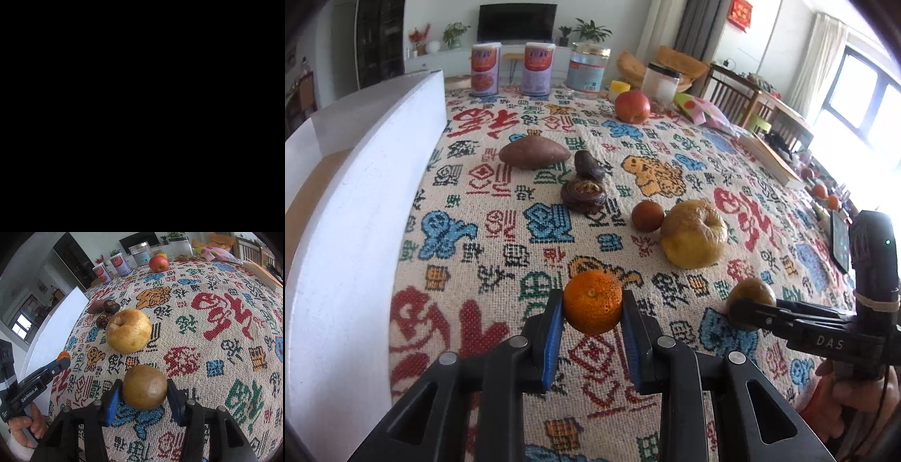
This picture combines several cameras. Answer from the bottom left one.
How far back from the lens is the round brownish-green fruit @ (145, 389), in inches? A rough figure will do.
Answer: 4 inches
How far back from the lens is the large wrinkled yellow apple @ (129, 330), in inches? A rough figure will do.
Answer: 5 inches
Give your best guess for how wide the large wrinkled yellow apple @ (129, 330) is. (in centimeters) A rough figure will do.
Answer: 6 centimeters
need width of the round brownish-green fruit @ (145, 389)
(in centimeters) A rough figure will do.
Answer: 4 centimeters
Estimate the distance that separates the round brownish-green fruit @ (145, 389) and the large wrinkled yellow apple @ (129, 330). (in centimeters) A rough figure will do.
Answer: 7 centimeters
